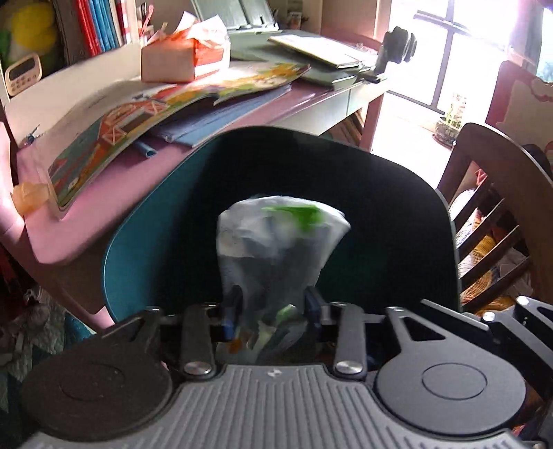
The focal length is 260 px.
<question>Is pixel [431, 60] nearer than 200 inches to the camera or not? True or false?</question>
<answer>true</answer>
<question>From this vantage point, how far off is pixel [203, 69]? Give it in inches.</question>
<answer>~11.6 inches</answer>
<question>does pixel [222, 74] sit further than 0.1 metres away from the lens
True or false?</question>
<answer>true</answer>
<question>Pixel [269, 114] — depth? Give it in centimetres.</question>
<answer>~28.9 centimetres</answer>
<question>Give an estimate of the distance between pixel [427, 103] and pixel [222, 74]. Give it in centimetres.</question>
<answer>~262.1 centimetres</answer>
